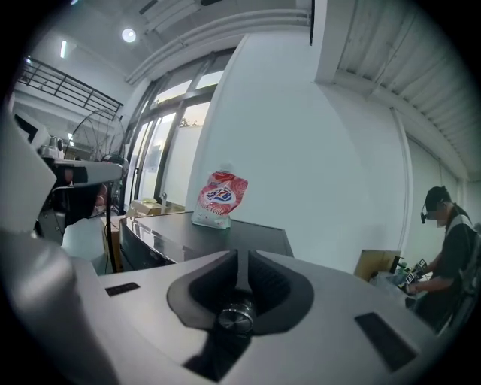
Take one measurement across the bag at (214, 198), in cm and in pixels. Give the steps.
Actual size ≈ 17.8 cm
Endpoints: (200, 193), (234, 207)
Size in the image = √((234 - 200)² + (207 - 193)²) = 37 px
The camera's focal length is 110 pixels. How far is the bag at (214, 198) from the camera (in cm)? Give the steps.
Distance from the camera = focal length × actual size / size in the image = 110 × 17.8 / 37 = 52.9 cm
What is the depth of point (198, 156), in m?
1.134
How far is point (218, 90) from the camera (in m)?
1.158
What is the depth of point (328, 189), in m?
0.811
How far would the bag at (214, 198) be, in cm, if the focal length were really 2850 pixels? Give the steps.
Distance from the camera = focal length × actual size / size in the image = 2850 × 17.8 / 37 = 1371.1 cm
